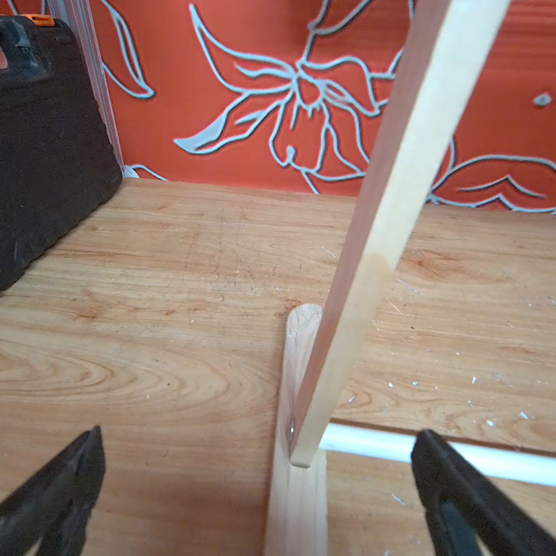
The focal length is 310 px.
Question: hmm, the wooden post at (454, 29)... left of my hand or right?
Answer: right

Question: Determine the vertical component, in the gripper camera image, of the wooden post at (454, 29)'s offset from the gripper's pointing line.
Answer: up by 100 mm

Question: Depth to the wooden post at (454, 29), please.
Answer: 61 mm

